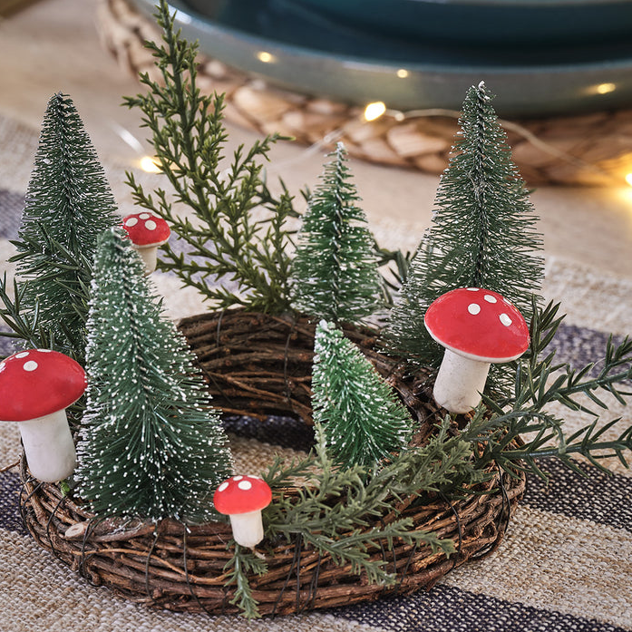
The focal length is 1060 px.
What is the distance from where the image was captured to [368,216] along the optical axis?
96 centimetres

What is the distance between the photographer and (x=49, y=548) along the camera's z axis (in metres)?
0.60

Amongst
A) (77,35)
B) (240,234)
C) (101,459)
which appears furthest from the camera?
(77,35)

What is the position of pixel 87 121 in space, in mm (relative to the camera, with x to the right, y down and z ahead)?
(-247, -211, 1134)

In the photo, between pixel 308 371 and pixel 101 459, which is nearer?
pixel 101 459

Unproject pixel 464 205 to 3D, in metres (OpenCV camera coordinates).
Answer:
(0.08, -0.06, 0.60)

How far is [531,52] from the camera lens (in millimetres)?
1015

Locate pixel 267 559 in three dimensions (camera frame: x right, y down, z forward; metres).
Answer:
(-0.02, 0.12, 0.54)

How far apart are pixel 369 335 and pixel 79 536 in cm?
23

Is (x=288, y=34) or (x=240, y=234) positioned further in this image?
(x=288, y=34)

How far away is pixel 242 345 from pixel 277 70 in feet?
1.29

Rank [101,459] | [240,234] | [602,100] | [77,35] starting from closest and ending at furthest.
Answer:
[101,459], [240,234], [602,100], [77,35]

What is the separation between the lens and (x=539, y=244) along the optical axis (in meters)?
0.62

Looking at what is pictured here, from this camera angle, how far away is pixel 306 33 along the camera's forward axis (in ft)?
3.60

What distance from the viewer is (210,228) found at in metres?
0.66

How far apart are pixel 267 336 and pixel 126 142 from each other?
473mm

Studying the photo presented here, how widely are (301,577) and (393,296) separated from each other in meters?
0.25

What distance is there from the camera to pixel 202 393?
0.56 meters

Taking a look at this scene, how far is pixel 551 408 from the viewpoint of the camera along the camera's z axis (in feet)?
2.47

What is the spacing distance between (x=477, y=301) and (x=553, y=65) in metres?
0.48

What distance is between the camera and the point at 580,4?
3.10 feet

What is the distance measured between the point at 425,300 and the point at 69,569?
0.26 metres

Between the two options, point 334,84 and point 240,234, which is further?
point 334,84
